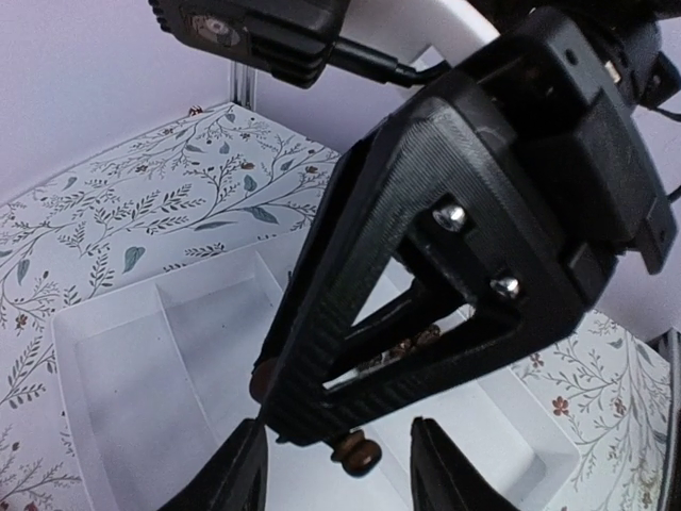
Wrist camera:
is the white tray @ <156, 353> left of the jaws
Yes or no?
yes
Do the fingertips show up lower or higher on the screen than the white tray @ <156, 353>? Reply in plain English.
In the image, the fingertips appear lower than the white tray @ <156, 353>.
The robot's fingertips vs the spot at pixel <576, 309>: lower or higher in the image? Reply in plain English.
The robot's fingertips are lower in the image.
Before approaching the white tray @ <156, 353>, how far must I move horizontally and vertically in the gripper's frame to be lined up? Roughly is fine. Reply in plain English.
To line the gripper up with the white tray @ <156, 353> in its own frame, it should move 13 cm to the left and 8 cm down.
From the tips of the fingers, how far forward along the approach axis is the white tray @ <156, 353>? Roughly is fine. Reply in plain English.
Along the tool axis, the white tray @ <156, 353> sits beyond the tool tip by 11 cm.
